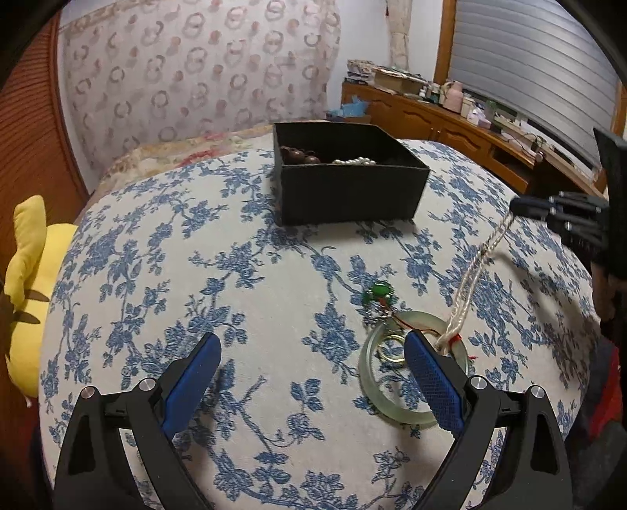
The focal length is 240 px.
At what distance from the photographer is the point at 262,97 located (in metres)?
1.632

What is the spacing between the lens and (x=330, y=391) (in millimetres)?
117

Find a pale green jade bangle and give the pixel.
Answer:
(396,408)

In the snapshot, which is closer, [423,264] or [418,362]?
[418,362]

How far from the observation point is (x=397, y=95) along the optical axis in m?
1.345

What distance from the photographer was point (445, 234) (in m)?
0.211

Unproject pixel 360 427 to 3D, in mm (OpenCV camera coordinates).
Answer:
(25, 83, 104)

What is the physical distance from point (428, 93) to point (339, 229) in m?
1.958

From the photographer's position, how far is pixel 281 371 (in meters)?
0.123

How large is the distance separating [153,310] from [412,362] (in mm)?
165

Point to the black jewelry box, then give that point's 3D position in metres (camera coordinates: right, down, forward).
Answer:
(345, 184), at (0.025, -0.064, 0.179)

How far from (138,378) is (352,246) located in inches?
7.18

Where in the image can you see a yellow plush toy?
(28, 283)

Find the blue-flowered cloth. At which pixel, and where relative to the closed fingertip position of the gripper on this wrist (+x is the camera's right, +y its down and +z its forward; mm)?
(196,275), offset (-86, -29, 33)

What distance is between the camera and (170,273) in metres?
0.163

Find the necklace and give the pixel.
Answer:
[476,267]

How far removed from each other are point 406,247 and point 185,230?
19.6cm

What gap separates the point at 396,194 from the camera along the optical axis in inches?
7.60

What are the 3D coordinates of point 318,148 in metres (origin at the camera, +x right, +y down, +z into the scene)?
(0.007, -0.143, 0.266)

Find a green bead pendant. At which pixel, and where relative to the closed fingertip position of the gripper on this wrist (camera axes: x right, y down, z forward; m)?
[378,292], offset (0.043, -0.018, 0.024)

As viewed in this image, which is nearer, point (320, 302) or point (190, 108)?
point (320, 302)

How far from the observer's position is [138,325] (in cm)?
13.1
